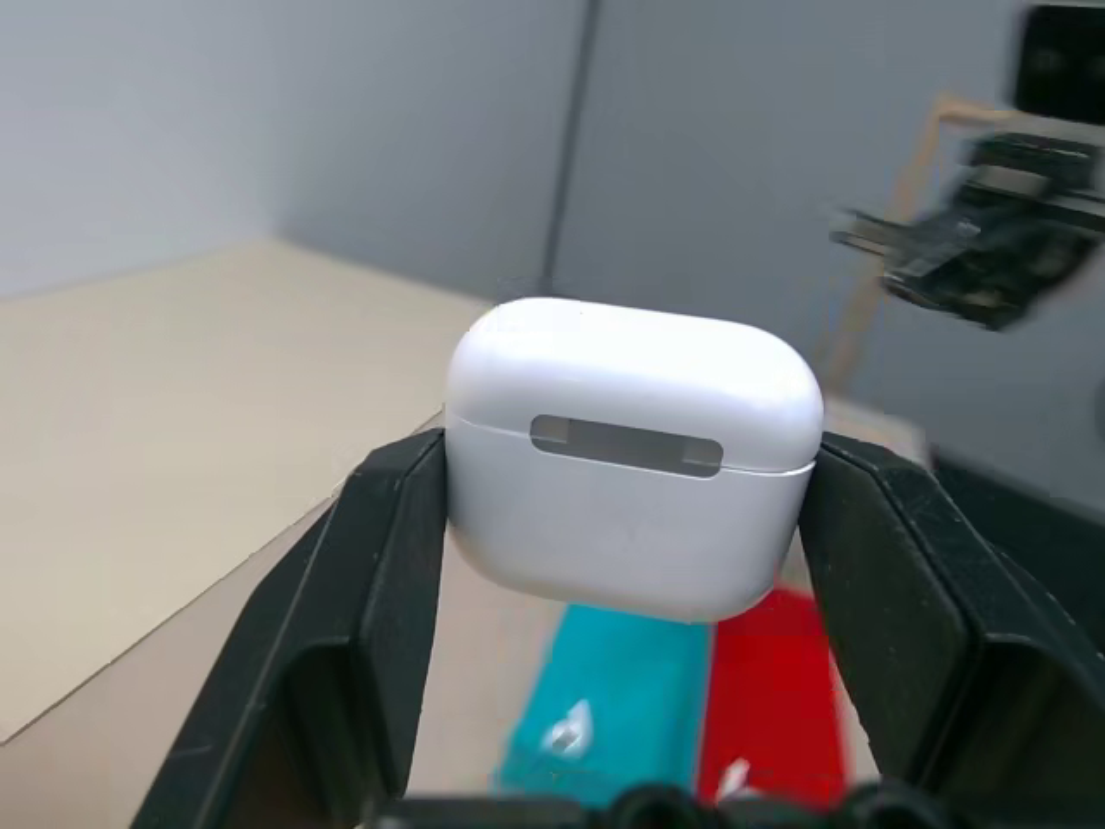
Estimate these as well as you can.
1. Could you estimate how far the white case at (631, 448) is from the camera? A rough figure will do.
9 centimeters
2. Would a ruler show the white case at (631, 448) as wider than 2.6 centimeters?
Yes
